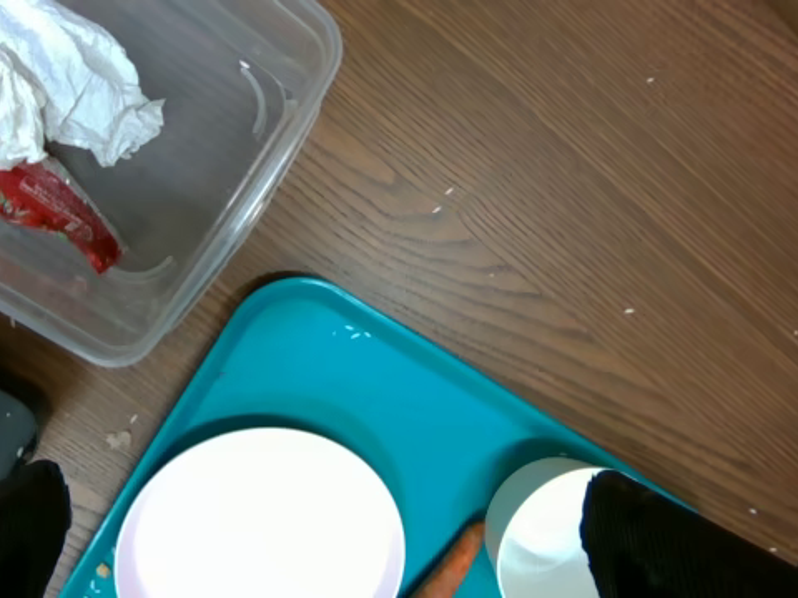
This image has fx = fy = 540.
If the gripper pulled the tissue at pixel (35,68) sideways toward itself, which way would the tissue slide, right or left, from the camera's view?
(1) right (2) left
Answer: (1) right
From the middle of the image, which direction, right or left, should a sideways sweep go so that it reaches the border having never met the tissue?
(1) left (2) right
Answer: (2) right
